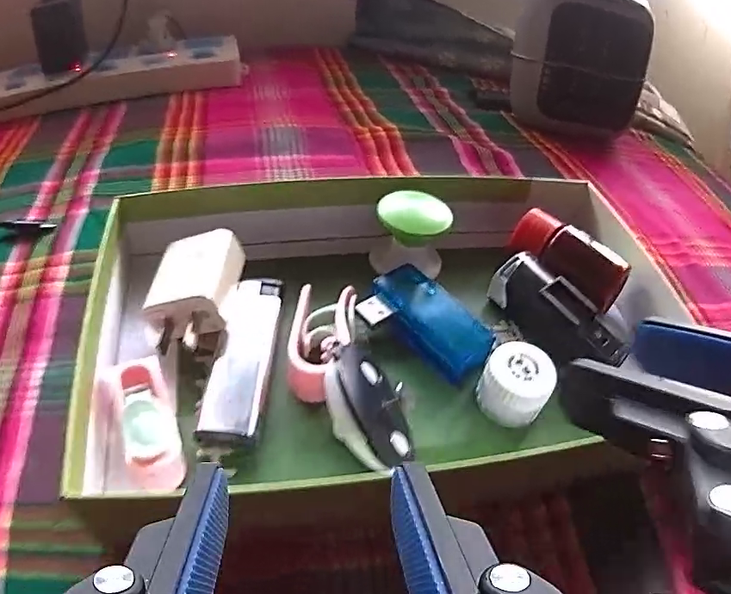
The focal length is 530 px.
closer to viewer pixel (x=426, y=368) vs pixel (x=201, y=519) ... pixel (x=201, y=519)
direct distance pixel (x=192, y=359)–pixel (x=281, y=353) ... 36 mm
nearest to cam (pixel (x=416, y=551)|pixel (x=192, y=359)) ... pixel (x=416, y=551)
